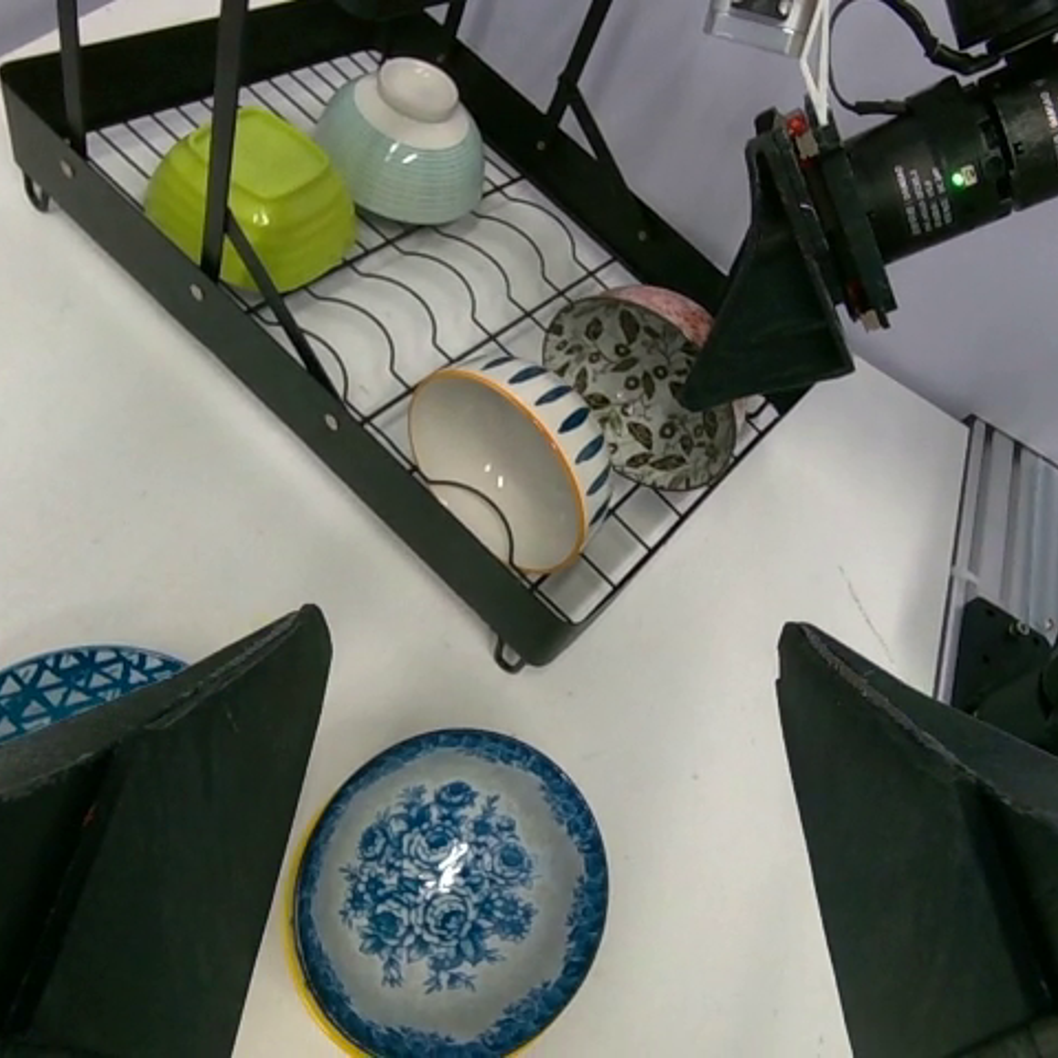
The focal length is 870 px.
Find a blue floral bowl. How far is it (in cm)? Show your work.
Location: (450, 893)
Edge pixels: (292, 892), (607, 892)
Size in the image = 607 − 292 = 315 px
Physical size ≈ 12.0 cm
Distance from the camera = focal length × physical size ÷ size in the image = 870 × 12.0 ÷ 315 = 33.1 cm
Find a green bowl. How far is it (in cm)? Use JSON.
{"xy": [254, 197], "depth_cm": 44.5}
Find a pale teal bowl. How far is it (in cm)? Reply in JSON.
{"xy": [408, 137], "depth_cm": 51.6}
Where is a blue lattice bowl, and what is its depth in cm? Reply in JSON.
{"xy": [40, 688], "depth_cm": 31.6}
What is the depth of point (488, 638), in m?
0.452
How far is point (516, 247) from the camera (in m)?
0.574
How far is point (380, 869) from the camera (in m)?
0.352
